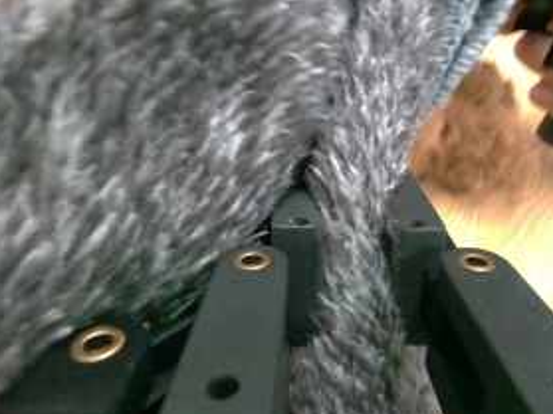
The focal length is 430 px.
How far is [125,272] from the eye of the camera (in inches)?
2.78

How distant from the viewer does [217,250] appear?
83mm

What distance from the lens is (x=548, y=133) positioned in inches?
8.44

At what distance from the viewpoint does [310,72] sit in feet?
0.29

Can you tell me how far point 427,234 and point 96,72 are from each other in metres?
0.06

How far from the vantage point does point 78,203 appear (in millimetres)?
74

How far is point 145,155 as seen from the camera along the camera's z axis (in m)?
0.08

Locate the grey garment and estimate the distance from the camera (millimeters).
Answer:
[349,264], 87 millimeters

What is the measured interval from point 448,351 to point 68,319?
2.41 inches

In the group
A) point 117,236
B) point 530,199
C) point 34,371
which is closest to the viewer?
point 34,371

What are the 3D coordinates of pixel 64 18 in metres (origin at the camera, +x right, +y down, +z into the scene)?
(-0.028, -0.025, 0.060)

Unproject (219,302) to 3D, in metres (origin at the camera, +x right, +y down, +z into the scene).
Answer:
(-0.009, 0.015, 0.067)

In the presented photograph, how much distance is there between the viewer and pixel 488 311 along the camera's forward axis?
0.06 metres

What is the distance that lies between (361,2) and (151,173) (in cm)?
6.0

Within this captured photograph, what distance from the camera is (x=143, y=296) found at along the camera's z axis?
7.5cm

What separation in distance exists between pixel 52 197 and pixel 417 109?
80mm

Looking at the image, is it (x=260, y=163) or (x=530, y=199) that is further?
(x=530, y=199)

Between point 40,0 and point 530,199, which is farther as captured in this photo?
point 530,199
